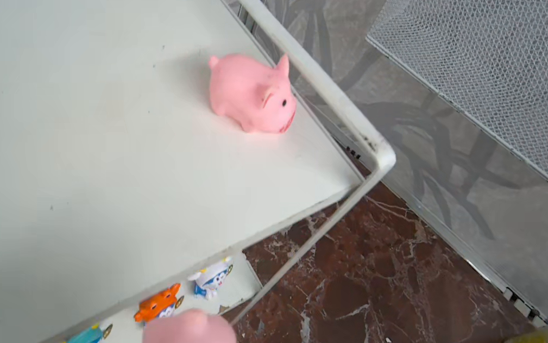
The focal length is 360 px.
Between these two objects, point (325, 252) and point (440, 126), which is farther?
point (440, 126)

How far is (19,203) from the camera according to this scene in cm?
13.6

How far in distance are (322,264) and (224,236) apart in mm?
421

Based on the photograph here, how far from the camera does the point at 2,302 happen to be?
0.116m

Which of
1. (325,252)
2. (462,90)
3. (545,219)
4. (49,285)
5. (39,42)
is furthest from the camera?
(545,219)

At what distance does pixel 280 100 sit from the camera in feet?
0.601

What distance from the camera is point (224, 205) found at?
16.9cm

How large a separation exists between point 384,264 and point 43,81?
53.5 centimetres

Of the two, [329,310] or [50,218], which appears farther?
[329,310]

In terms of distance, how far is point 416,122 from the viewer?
684 mm

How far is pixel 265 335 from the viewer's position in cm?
47.8

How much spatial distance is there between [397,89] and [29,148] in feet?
2.045

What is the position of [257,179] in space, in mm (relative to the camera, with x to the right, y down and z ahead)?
(-9, 4, 183)

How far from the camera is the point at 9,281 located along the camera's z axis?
12.0 centimetres

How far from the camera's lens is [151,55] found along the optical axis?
0.204 metres

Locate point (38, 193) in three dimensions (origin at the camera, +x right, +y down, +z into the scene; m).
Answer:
(-0.102, 0.009, 0.141)

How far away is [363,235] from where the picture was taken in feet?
2.005

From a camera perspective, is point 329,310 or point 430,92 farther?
point 430,92

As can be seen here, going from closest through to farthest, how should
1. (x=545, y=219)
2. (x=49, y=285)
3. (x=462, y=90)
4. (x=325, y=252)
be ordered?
(x=49, y=285), (x=462, y=90), (x=325, y=252), (x=545, y=219)

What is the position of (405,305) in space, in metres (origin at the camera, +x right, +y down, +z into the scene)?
(0.178, 0.178, 0.571)

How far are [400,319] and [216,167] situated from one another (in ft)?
1.531

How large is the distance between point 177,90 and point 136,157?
0.160 ft

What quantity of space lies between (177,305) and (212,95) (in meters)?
0.174
